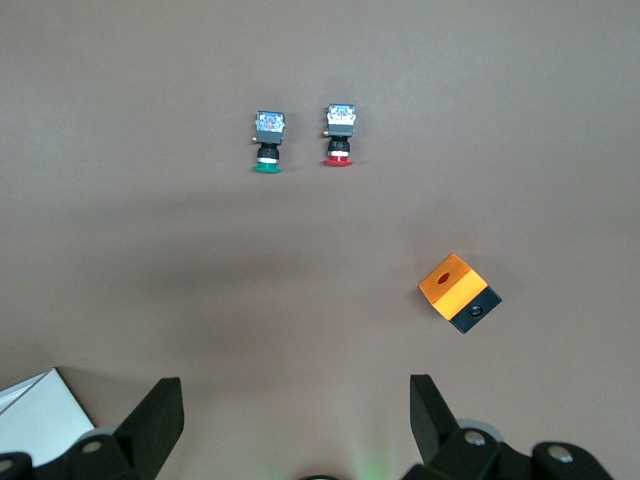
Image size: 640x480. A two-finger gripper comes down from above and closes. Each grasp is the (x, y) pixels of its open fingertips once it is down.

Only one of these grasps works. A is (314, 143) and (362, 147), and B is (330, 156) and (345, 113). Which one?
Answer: A

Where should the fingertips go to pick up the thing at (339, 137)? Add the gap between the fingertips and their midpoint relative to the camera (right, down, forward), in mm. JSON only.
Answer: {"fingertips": [[316, 134], [359, 135]], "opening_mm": 59, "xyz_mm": [21, -144, 524]}

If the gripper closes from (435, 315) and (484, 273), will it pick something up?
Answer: Yes

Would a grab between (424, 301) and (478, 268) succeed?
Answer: Yes

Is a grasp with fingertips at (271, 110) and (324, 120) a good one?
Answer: No

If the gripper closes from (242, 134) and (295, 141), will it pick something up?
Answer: Yes

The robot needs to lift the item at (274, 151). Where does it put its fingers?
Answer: [[246, 138], [290, 144]]

